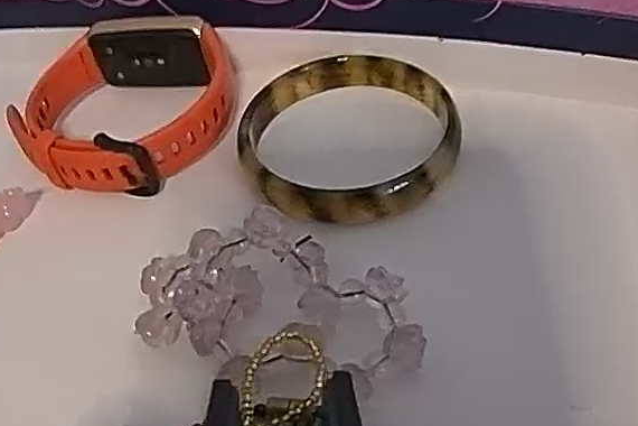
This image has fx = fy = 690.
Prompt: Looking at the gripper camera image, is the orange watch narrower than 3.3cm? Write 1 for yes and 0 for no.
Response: 0

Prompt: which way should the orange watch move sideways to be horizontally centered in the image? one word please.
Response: right

